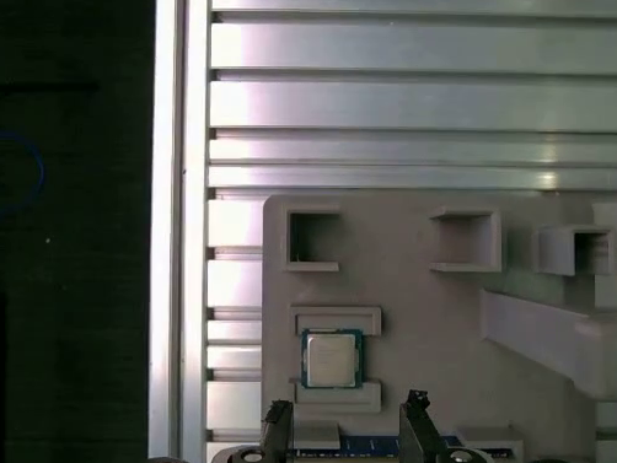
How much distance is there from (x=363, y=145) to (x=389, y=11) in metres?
0.094

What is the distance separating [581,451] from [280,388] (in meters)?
0.202

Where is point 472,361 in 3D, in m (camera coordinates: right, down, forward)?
(0.107, 0.085, 0.316)

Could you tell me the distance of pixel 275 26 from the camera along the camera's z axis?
331 millimetres

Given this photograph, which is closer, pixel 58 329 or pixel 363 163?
pixel 363 163

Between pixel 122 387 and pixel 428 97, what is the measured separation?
1.107 meters

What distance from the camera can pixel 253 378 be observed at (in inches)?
12.72

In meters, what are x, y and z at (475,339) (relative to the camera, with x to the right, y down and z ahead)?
(0.109, 0.071, 0.315)

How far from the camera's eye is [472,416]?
0.315 m

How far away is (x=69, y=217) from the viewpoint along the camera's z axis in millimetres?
1194

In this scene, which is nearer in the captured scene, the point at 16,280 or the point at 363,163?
the point at 363,163

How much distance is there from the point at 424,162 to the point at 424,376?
0.464ft

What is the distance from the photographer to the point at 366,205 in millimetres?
321

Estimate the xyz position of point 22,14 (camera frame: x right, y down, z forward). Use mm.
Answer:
(-713, -544, 1216)

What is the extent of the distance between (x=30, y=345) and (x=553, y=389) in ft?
3.997

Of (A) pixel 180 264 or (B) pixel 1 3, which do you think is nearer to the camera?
(A) pixel 180 264

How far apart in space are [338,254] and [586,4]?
0.244 metres

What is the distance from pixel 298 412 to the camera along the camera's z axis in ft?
1.017

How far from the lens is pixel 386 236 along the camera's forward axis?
0.319 m

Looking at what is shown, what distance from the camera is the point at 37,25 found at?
1213 millimetres

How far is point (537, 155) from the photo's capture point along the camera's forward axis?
12.81 inches
